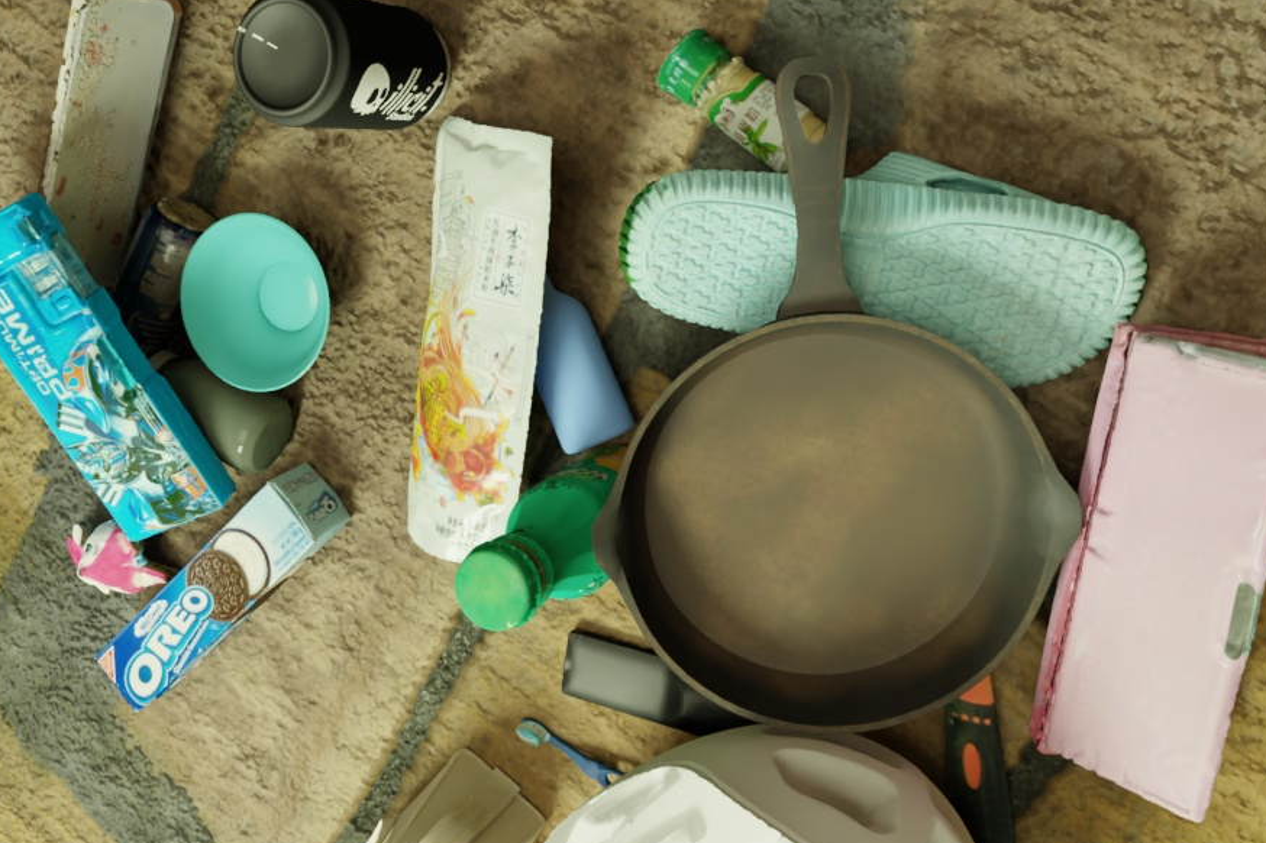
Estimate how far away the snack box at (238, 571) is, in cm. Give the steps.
Edge pixels: (113, 682), (327, 484)
True size ≈ 21.3 cm
Size in the image = √((327 − 113)² + (682 − 484)²) = 292 px
Focal length ≈ 1330 px
Distance from the camera = focal length × true size / size in the image = 1330 × 21.3 / 292 = 97.0 cm
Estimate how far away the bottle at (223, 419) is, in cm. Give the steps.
Edge pixels: (150, 358), (295, 424)
True size ≈ 11.4 cm
Size in the image = √((295 − 150)² + (424 − 358)²) = 159 px
Distance from the camera = focal length × true size / size in the image = 1330 × 11.4 / 159 = 95.4 cm
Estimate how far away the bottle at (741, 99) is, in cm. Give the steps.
Edge pixels: (680, 39), (818, 141)
True size ≈ 9.9 cm
Size in the image = √((818 − 680)² + (141 − 39)²) = 172 px
Distance from the camera = focal length × true size / size in the image = 1330 × 9.9 / 172 = 76.6 cm
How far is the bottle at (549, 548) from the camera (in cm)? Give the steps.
Edge pixels: (622, 444), (476, 626)
True size ≈ 13.3 cm
Size in the image = √((622 − 476)² + (626 − 444)²) = 233 px
Distance from the camera = focal length × true size / size in the image = 1330 × 13.3 / 233 = 75.9 cm
